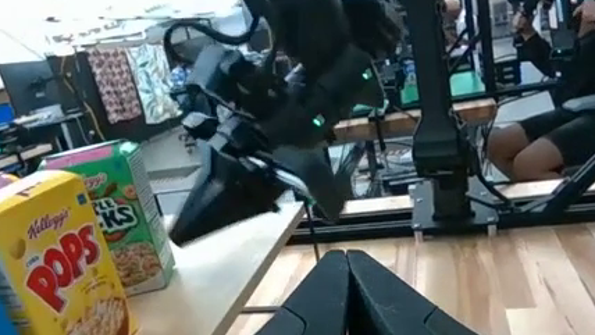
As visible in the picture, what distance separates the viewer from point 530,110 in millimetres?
2272

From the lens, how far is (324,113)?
13.73 inches

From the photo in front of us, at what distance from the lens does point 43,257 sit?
26.5 centimetres

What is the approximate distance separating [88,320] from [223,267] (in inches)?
5.32

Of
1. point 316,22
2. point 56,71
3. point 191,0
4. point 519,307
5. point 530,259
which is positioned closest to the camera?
point 316,22

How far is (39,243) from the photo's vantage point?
264 millimetres

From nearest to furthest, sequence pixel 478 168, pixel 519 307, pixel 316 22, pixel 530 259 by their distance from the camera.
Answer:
pixel 316 22 → pixel 519 307 → pixel 530 259 → pixel 478 168

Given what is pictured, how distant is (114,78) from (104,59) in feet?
0.678

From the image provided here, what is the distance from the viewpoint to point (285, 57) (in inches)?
13.74

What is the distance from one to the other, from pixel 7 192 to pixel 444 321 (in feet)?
0.908

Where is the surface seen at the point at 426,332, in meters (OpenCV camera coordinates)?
(0.019, 0.024, 0.064)

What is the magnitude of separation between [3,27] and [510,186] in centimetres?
493.3

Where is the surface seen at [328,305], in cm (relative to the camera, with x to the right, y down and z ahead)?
(0.5, 2.3, 7.4)

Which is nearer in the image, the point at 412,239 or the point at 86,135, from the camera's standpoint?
the point at 412,239

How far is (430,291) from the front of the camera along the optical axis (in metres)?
0.556

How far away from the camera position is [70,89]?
405.8 centimetres

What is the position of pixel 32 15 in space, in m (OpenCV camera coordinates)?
(-2.545, -1.453, 4.454)

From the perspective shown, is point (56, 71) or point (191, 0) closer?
point (56, 71)

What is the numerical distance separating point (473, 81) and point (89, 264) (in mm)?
1995

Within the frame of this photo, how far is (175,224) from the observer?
0.328 metres

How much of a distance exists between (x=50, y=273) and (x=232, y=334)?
0.331m

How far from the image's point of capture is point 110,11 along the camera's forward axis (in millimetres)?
4731

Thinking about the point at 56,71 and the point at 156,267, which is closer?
the point at 156,267
